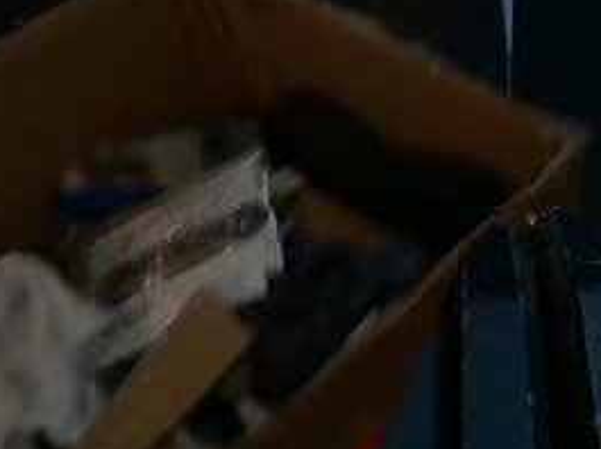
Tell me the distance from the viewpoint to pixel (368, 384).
372 millimeters

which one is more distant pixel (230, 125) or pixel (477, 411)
pixel (230, 125)

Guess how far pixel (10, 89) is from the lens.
553 millimeters

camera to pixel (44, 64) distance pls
556 millimeters

